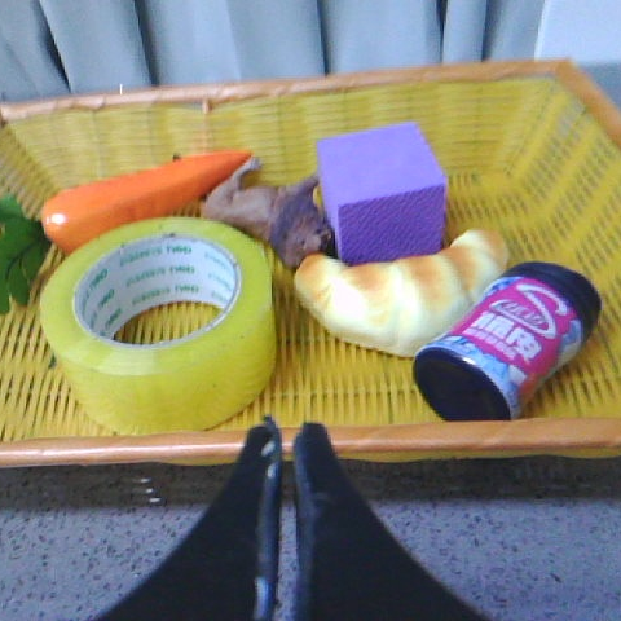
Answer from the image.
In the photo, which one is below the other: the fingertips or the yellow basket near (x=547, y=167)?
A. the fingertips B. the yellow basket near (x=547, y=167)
A.
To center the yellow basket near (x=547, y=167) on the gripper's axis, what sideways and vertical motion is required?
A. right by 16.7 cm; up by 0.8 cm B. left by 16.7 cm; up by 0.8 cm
A.
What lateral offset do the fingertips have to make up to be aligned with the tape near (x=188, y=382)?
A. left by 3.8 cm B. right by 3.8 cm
A.
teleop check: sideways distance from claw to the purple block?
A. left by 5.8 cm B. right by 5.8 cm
B.
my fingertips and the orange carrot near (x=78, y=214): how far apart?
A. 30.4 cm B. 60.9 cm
A.
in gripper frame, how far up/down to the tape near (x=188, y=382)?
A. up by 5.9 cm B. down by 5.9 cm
B.
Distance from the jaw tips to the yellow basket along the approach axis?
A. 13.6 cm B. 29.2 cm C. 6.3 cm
B.
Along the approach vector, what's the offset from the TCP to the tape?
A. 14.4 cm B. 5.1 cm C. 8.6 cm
A.
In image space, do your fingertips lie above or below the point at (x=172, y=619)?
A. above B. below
A.
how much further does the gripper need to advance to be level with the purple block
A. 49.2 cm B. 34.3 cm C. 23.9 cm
C.
